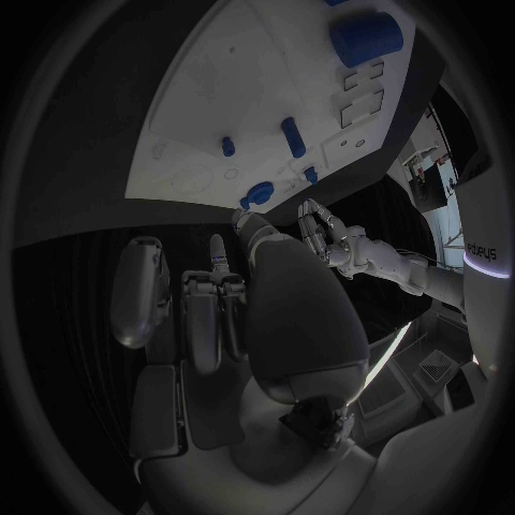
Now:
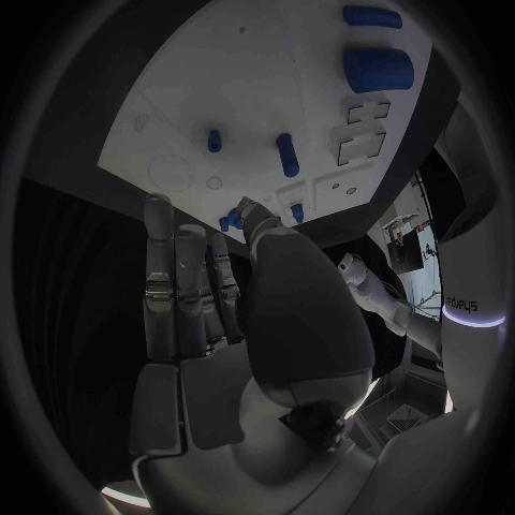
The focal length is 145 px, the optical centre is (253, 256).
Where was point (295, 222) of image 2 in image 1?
[309, 183]
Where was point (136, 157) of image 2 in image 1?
[159, 178]
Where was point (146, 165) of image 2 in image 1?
[169, 181]
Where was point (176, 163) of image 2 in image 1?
[195, 170]
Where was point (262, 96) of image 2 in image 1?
[261, 96]
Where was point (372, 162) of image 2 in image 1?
[376, 115]
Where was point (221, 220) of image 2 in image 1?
[241, 201]
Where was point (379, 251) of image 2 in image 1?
[401, 190]
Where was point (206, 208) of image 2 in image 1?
[227, 195]
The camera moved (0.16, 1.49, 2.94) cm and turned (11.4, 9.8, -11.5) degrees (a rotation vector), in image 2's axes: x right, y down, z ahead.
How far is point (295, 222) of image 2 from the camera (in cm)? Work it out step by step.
In image 1: (309, 183)
Lens distortion: too large to triangulate
Depth ≈ 36.6 cm
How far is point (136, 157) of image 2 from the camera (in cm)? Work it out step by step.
In image 1: (159, 178)
Lens distortion: too large to triangulate
Depth ≈ 12.0 cm
